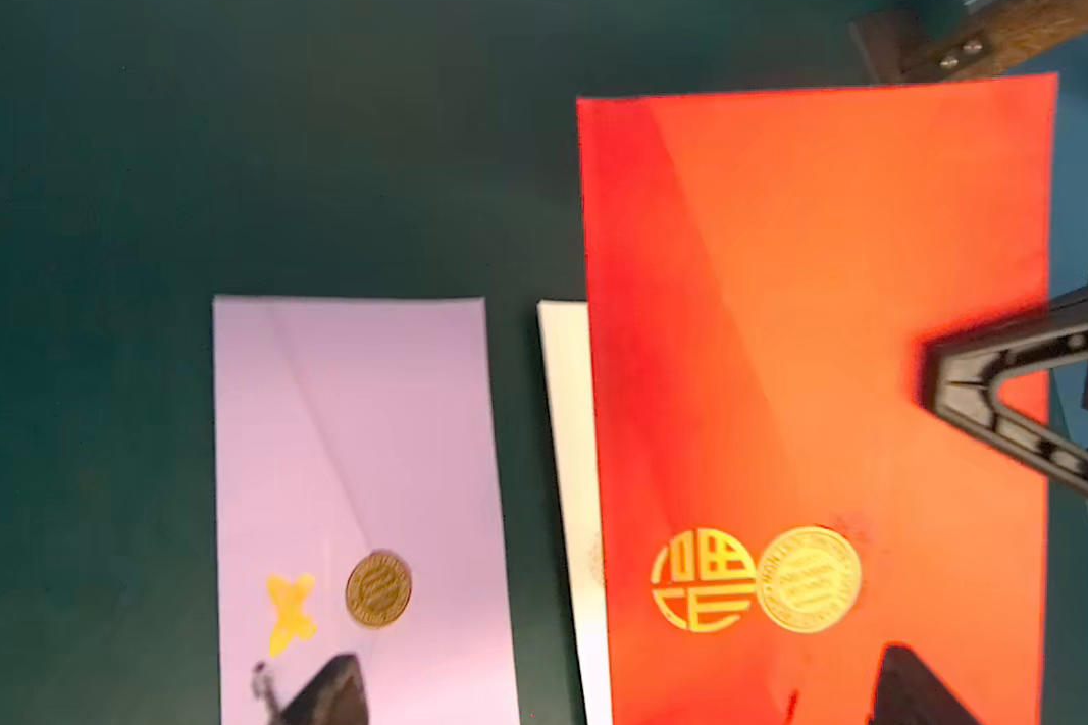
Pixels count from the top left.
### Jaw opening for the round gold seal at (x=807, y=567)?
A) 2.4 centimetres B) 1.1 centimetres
A

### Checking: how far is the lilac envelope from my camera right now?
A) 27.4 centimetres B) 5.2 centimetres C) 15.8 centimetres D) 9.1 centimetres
A

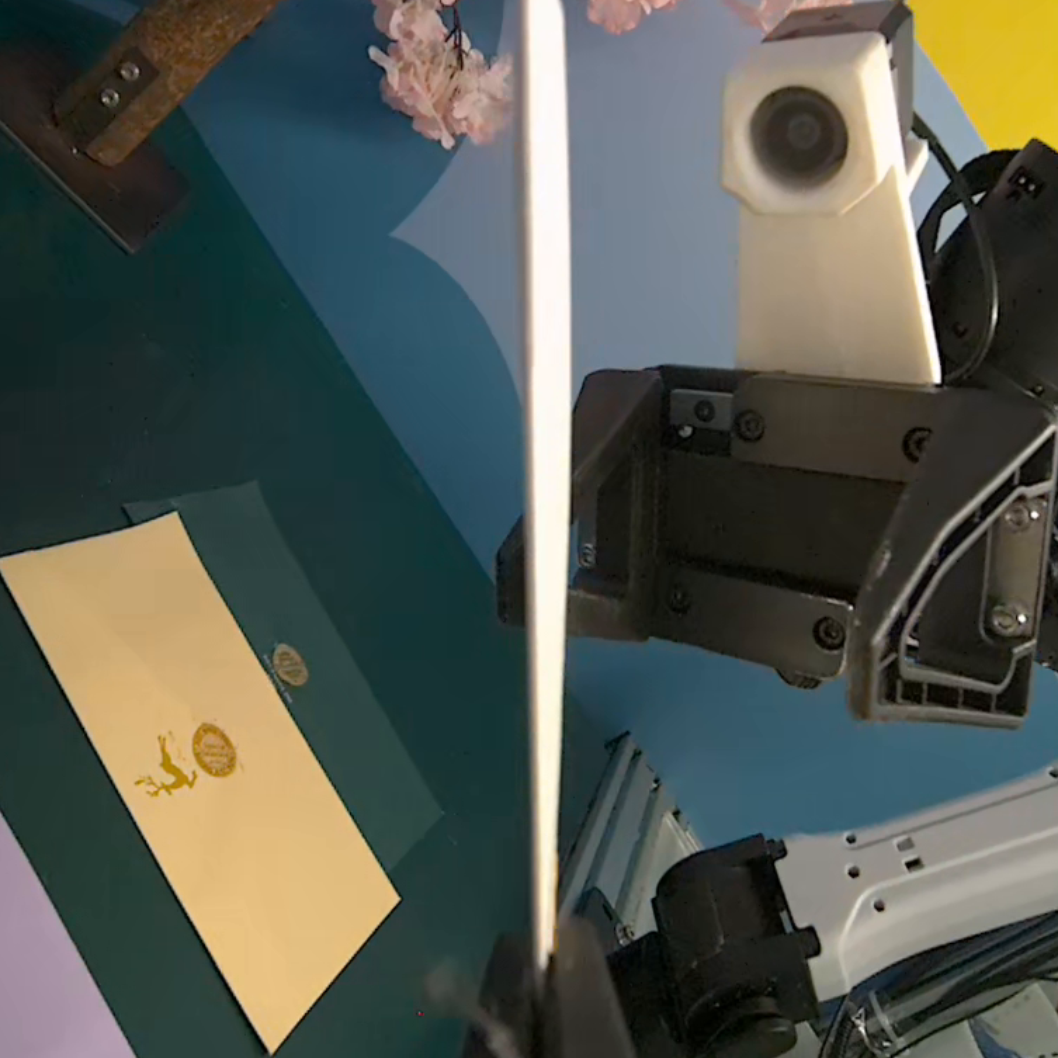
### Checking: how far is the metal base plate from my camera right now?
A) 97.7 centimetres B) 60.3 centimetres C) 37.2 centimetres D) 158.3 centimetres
B

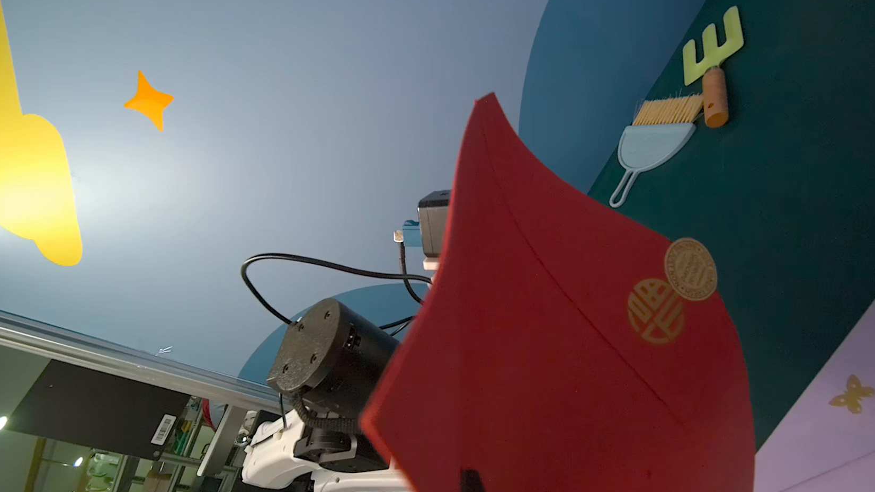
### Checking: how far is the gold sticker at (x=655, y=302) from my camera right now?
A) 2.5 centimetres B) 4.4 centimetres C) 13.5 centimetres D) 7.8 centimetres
C

